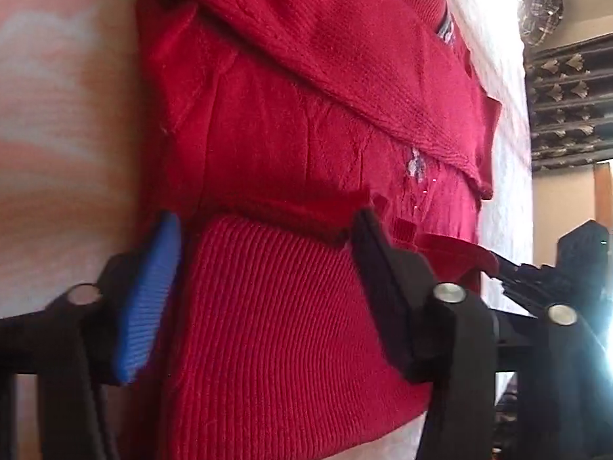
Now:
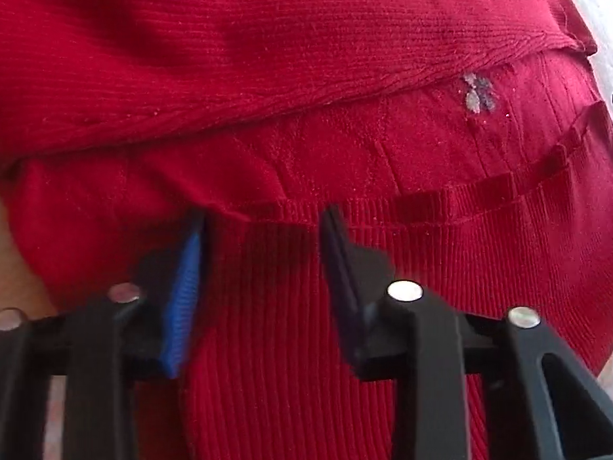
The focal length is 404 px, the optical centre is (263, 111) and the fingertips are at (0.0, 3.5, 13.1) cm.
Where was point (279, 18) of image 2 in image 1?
[347, 35]
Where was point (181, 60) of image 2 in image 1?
[288, 17]
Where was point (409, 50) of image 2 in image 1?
[397, 108]
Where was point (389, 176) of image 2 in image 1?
[358, 175]
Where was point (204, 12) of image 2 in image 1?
out of view
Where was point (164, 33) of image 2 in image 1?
out of view
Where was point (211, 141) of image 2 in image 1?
[283, 78]
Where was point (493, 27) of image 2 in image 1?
[443, 131]
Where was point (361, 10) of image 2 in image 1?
[386, 64]
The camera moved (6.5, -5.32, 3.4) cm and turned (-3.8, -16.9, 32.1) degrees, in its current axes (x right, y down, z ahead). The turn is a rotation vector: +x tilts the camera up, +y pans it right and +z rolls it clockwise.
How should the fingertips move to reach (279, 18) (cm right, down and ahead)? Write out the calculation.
Same point in image 1: (347, 35)
Lens distortion: small
With the camera's turn undone = (347, 35) rotated by (3.8, 16.9, -32.1) degrees = (409, -72)
Parallax in x = 409 - 279 = 130 px
Pixels from centre = 409 - 263 = 146 px
Depth = (focal length · move right - pixels from centre · move ahead) / parallax = (404 · 6.5 - 146 · 3.4) / 130 = (2626 - 496.4) / 130 = 2129.6 / 130 = 16.4 cm
Right of the camera = (x - centre x) · depth / focal length = (279 - 263) · 16.4 / 404 = 0.6 cm
Down from the camera = (y - centre y) · depth / focal length = (18 - 111) · 16.4 / 404 = -3.8 cm
From the fingertips = (right, down, depth) - fingertips = (0.6, -3.8, 16.4) - (0.0, 3.5, 13.1) = (0.6, -7.3, 3.3) cm
Between the fingers? no
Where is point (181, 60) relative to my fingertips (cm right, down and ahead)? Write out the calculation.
Same point in image 1: (288, 17)
Lens distortion: small
With the camera's turn undone = (288, 17) rotated by (3.8, 16.9, -32.1) degrees = (342, -48)
Parallax in x = 342 - 181 = 161 px
Pixels from centre = 342 - 263 = 79 px
Depth = (focal length · move right - pixels from centre · move ahead) / parallax = (404 · 6.5 - 79 · 3.4) / 161 = (2626 - 268.6) / 161 = 2357.4 / 161 = 14.6 cm
Right of the camera = (x - centre x) · depth / focal length = (181 - 263) · 14.6 / 404 = -3.0 cm
Down from the camera = (y - centre y) · depth / focal length = (60 - 111) · 14.6 / 404 = -1.8 cm
From the fingertips = (right, down, depth) - fingertips = (-3.0, -1.8, 14.6) - (0.0, 3.5, 13.1) = (-3.0, -5.3, 1.5) cm
Between the fingers? no
